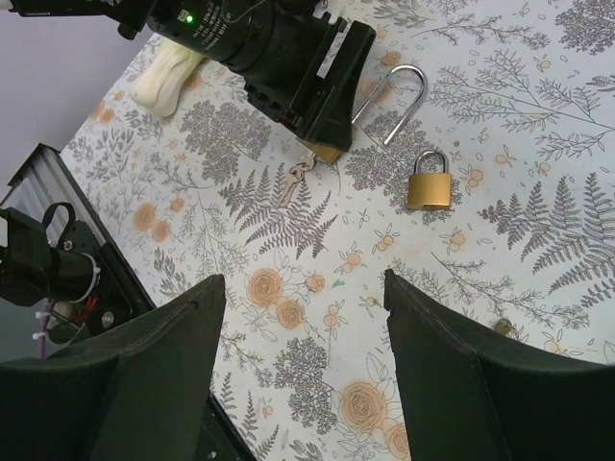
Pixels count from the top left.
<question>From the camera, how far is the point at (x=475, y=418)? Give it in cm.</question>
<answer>7.0cm.</answer>
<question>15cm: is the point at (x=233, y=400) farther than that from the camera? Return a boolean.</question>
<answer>True</answer>
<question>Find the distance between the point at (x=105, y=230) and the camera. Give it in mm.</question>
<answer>525mm.</answer>
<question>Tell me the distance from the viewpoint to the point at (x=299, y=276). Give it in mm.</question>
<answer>377mm.</answer>
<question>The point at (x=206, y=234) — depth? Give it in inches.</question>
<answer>17.4in.</answer>
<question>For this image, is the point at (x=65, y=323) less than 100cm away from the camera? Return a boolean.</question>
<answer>True</answer>
